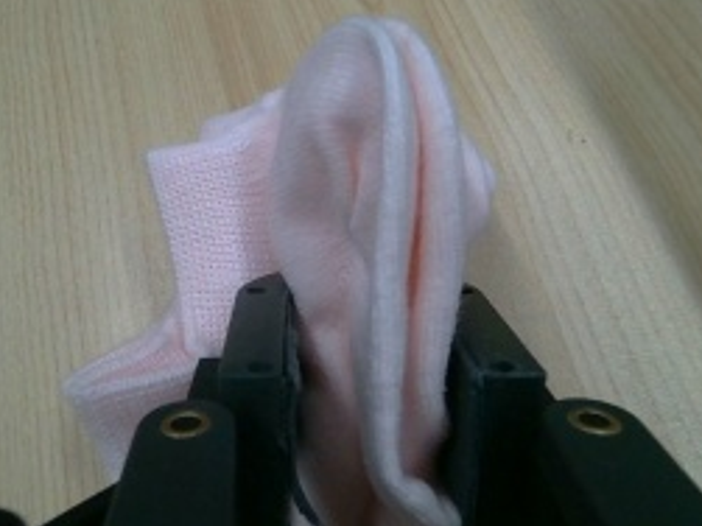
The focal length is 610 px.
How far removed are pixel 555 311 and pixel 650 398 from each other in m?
0.021

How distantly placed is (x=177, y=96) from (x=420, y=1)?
6.5 cm

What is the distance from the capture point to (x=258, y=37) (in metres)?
0.153

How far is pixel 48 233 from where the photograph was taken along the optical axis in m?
0.130

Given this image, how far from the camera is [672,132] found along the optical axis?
0.439 ft

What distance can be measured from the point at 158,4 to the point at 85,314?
9.0 centimetres

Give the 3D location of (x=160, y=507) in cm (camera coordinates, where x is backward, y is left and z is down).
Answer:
(-5.3, 1.7, 2.2)

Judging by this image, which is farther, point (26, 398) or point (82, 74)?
point (82, 74)

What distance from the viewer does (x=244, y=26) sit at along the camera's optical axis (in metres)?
0.155

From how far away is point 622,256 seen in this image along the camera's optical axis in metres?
0.121

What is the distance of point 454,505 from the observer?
76 mm

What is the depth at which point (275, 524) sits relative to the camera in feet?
0.224

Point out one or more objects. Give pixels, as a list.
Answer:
- bunched pink sock (373, 211)

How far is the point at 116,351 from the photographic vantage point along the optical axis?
101 mm

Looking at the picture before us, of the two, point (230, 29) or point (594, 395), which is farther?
point (230, 29)

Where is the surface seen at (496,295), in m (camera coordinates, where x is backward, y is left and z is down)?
(-0.118, -0.028, 0.006)

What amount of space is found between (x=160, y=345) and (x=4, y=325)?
1.87 inches
